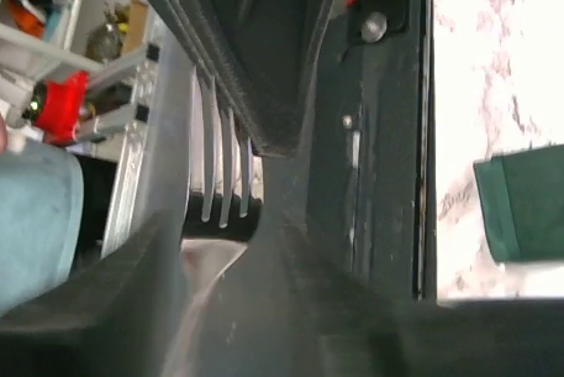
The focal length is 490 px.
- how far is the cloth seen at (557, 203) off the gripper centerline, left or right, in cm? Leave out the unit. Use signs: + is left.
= -21.6
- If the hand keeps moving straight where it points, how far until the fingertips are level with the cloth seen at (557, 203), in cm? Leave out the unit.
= 9.8
